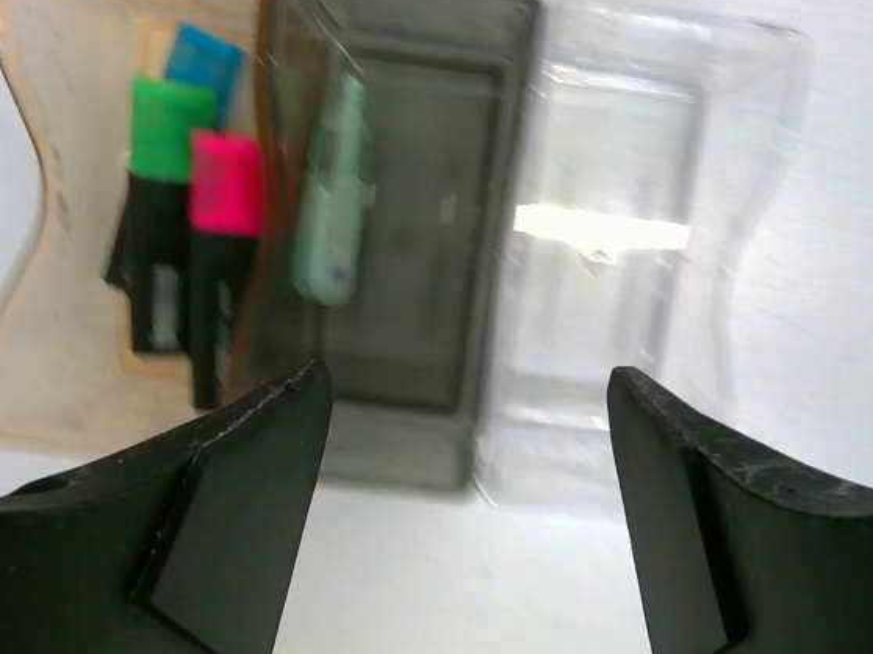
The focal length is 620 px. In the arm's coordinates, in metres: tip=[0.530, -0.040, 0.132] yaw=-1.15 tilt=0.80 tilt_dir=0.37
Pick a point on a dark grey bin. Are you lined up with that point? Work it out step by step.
Dark grey bin: at (424, 163)
Going straight down, the gripper lands at: (464, 326)
Offset right in the picture ≈ -0.015 m
Offset up in the picture ≈ 0.066 m
Picture right, in the arm's axes = (cos(yaw), sin(yaw)) = (cos(-1.15), sin(-1.15)) = (0.408, -0.913)
Picture up, in the arm's axes = (-sin(yaw), cos(yaw)) = (0.913, 0.408)
Move = offset right · picture right + offset up · picture up = -0.015 · (0.408, -0.913) + 0.066 · (0.913, 0.408) = (0.054, 0.041) m
Target = tip + move = (0.530, -0.040) + (0.054, 0.041) = (0.584, 0.001) m
Distance to move = √(0.054² + 0.041²) = 0.068 m
Lined up (within 0.02 m)? 0.068 ≥ 0.02, so no
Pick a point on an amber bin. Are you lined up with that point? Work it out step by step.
Amber bin: at (63, 163)
Going straight down, the gripper lands at: (464, 326)
Offset right in the picture ≈ -0.161 m
Offset up in the picture ≈ 0.066 m
Picture right, in the arm's axes = (cos(yaw), sin(yaw)) = (cos(-1.15), sin(-1.15)) = (0.408, -0.913)
Picture up, in the arm's axes = (-sin(yaw), cos(yaw)) = (0.913, 0.408)
Move = offset right · picture right + offset up · picture up = -0.161 · (0.408, -0.913) + 0.066 · (0.913, 0.408) = (-0.005, 0.174) m
Target = tip + move = (0.530, -0.040) + (-0.005, 0.174) = (0.525, 0.134) m
Distance to move = √((-0.005)² + 0.174²) = 0.174 m
Lined up (within 0.02 m)? 0.174 ≥ 0.02, so no
